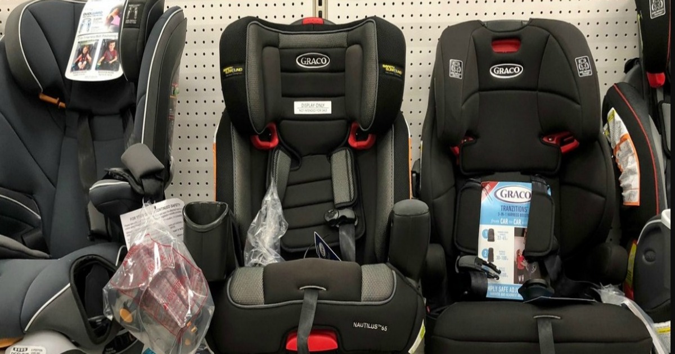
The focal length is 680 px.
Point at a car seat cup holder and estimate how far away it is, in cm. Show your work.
Position in the image: (210, 238)
Edges: (201, 202), (219, 279)
Size in the image = √((219 − 201)² + (279 − 202)²) = 79 px
True size ≈ 15.7 cm
Depth = focal length × true size ÷ size in the image = 680 × 15.7 ÷ 79 = 135.1 cm
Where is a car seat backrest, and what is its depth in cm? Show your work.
Position in the image: (311, 112)
Edges: (301, 250), (320, 21)
Size in the image = √((320 − 301)² + (250 − 21)²) = 230 px
True size ≈ 55.3 cm
Depth = focal length × true size ÷ size in the image = 680 × 55.3 ÷ 230 = 163.5 cm
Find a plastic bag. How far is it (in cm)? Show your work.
Position in the image: (266, 232)
Edges: (257, 266), (275, 183)
Size in the image = √((275 − 257)² + (266 − 183)²) = 85 px
True size ≈ 19.8 cm
Depth = focal length × true size ÷ size in the image = 680 × 19.8 ÷ 85 = 158.4 cm
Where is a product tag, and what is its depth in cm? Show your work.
Position in the image: (506, 236)
Edges: (503, 182), (509, 298)
Size in the image = √((509 − 503)² + (298 − 182)²) = 116 px
True size ≈ 29.1 cm
Depth = focal length × true size ÷ size in the image = 680 × 29.1 ÷ 116 = 170.6 cm
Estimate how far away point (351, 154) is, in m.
1.657
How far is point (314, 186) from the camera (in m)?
1.668
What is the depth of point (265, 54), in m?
1.623
